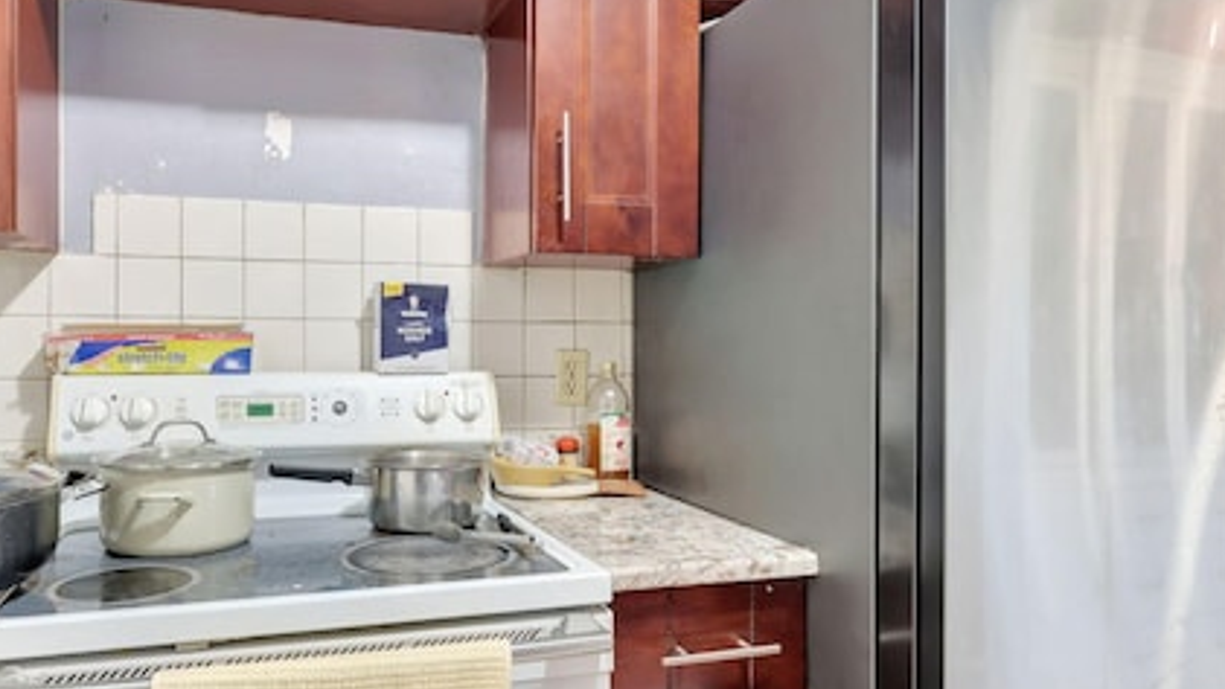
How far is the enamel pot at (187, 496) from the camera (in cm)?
119.2
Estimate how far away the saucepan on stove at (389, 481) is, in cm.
135.1
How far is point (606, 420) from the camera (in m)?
1.812
